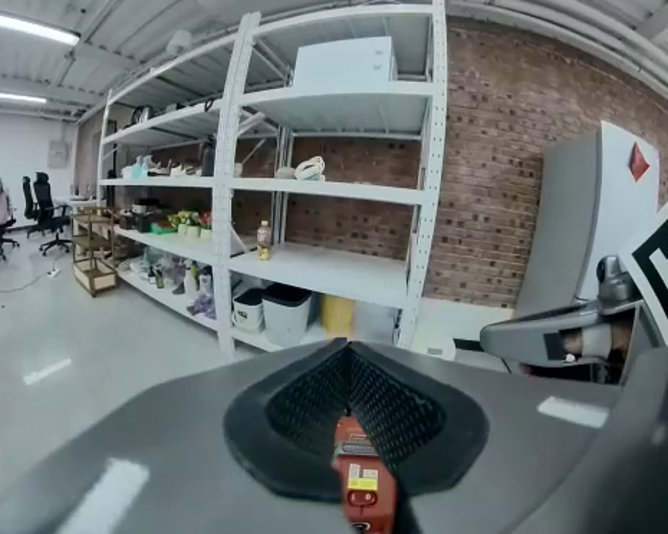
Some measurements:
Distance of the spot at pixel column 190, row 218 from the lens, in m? 1.417 m
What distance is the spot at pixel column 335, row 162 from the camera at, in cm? 139.7 cm
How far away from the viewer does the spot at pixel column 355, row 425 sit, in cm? 48.9 cm
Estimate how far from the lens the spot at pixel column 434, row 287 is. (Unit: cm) 145.5 cm
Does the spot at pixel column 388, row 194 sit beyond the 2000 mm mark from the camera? no
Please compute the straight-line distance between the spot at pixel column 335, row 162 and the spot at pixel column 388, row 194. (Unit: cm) 82.0 cm
